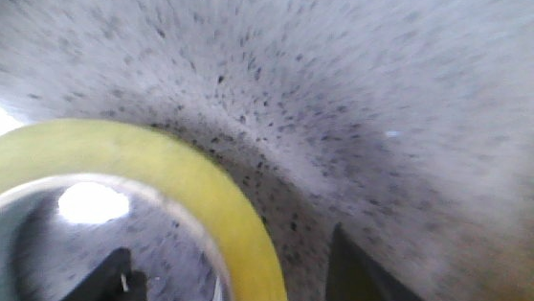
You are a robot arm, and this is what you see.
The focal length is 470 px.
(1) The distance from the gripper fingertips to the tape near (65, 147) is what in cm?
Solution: 5.5cm.
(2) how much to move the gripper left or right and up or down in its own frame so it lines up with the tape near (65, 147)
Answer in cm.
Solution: Left 4.4cm / up 2.9cm.
